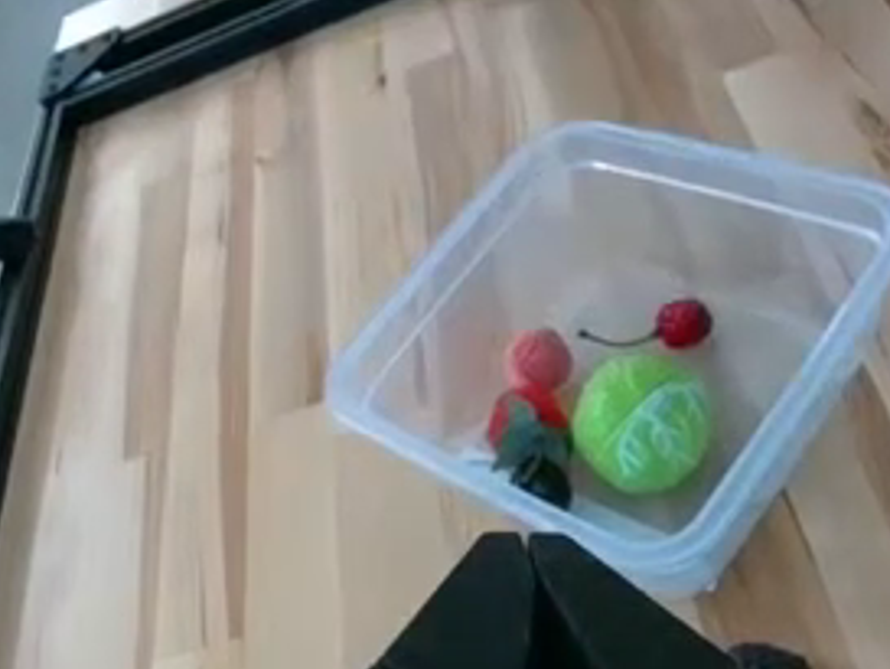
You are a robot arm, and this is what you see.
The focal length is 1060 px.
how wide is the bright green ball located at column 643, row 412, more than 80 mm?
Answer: No
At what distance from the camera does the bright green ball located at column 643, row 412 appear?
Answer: I'd estimate 38.8 cm.
